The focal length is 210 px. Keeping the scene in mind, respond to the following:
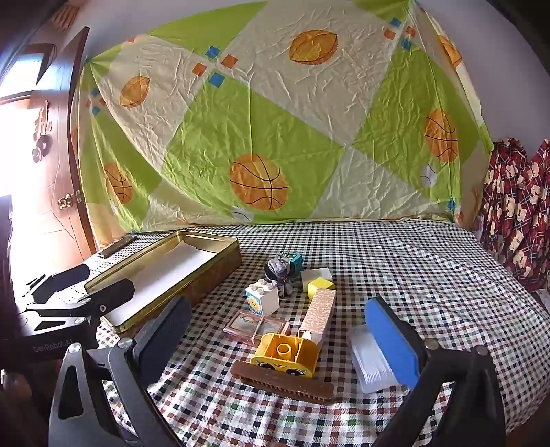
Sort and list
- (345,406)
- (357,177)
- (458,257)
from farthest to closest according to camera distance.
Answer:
(357,177), (458,257), (345,406)

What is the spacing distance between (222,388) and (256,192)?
1.544 ft

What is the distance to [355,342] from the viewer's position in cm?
19.1

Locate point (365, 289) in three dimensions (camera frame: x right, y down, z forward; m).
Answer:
(0.137, 0.082, 0.304)

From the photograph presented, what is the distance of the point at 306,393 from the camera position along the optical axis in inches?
5.74

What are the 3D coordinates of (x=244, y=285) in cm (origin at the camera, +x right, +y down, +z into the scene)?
(-5.6, 8.2, 34.8)

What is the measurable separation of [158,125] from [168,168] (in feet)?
0.465

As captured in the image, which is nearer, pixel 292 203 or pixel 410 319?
pixel 410 319

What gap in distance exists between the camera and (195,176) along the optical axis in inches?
21.79

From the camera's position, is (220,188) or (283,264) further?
(220,188)

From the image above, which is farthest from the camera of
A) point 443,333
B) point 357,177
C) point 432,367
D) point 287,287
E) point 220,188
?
point 220,188

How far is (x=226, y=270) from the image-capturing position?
37.2 centimetres

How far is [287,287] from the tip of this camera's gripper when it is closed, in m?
0.180

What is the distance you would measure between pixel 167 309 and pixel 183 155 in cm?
55.6

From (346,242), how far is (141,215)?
0.651 metres

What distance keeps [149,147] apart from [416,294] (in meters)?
0.755

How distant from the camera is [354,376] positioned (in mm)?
171

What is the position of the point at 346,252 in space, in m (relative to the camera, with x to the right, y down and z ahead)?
(0.141, 0.032, 0.418)

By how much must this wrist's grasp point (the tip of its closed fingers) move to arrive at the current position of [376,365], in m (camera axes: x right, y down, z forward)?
(0.093, 0.086, 0.029)

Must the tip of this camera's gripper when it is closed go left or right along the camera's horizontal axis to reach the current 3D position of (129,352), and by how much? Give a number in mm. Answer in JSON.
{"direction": "left", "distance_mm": 58}

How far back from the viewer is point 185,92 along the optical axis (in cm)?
45.2

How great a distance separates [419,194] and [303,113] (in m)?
0.387

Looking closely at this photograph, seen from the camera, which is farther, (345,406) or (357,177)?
(357,177)

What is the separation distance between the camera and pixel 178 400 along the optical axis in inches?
5.86

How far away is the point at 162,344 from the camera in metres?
0.073

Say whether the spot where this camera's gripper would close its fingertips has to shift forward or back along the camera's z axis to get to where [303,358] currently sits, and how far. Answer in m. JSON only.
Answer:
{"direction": "forward", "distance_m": 0.038}

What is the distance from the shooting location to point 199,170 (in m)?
0.543
